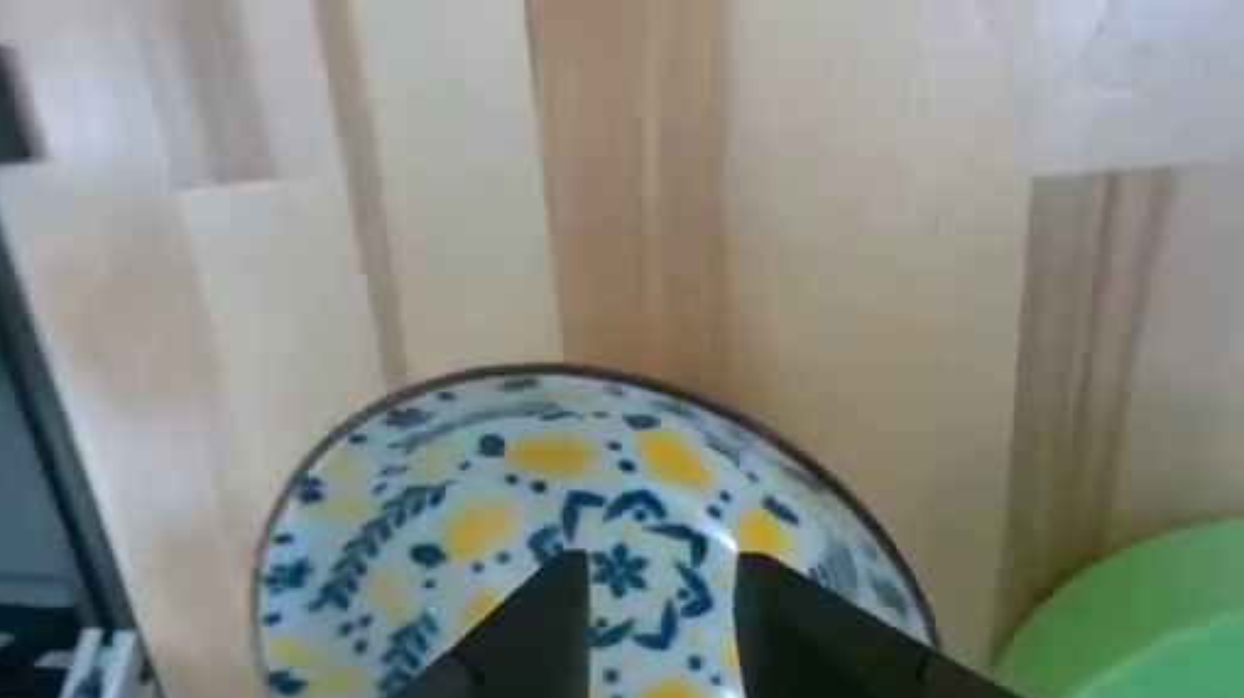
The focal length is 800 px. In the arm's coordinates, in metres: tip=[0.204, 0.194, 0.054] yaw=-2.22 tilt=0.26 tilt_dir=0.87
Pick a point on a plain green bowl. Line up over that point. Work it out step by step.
Plain green bowl: at (1196, 640)
Where the gripper would land: (712, 429)
Gap right in the image ~ 0.078 m
Gap up in the image ~ -0.012 m
Image right, in the arm's axes = (cos(yaw), sin(yaw)) = (cos(-2.22), sin(-2.22)) = (-0.605, -0.797)
Image up, in the arm's axes = (-sin(yaw), cos(yaw)) = (0.797, -0.605)
Move = gap right * image right + gap up * image up = 0.078 * (-0.605, -0.797) + (-0.012) * (0.797, -0.605) = (-0.057, -0.055) m
New position = tip + move = (0.204, 0.194) + (-0.057, -0.055) = (0.147, 0.139) m
Length of the move = sqrt((-0.057)**2 + (-0.055)**2) = 0.079 m
Already lined up (within 0.02 m)? 0.079 >= 0.02, so no
